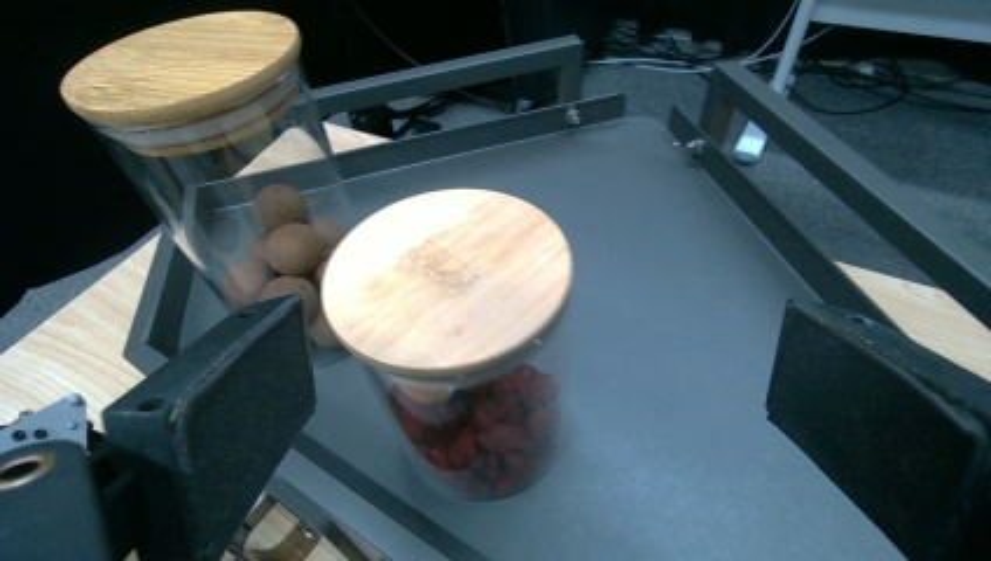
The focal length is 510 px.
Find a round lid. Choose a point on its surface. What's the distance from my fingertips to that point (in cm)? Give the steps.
Where the fingertips would meet: pixel (534, 310), depth ≈ 11.2 cm
Round lid: pixel (445, 288), depth ≈ 13.1 cm
Ahead = object depth − fingertip depth = 13.1 − 11.2 = 1.9 cm
Right of the fingertips ≈ -2.2 cm
Down from the fingertips ≈ -0.4 cm
Straight-line distance = √(ahead² + right² + down²) = √(1.9² + (-2.2)² + (-0.4)²) = 2.9 cm
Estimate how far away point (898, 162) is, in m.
1.386
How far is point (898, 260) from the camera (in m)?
1.162
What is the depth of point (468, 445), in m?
0.147
